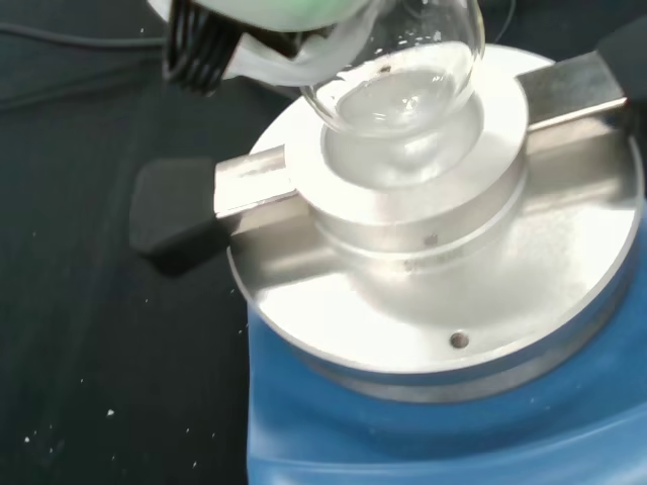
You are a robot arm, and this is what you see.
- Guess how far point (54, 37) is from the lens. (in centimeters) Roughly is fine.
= 52
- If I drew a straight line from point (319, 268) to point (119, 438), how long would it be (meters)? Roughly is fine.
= 0.16
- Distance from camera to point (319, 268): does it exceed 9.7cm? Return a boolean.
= True
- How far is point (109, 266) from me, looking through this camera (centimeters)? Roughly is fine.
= 36
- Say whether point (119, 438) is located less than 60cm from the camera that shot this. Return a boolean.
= True
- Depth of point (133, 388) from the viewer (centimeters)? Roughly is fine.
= 31
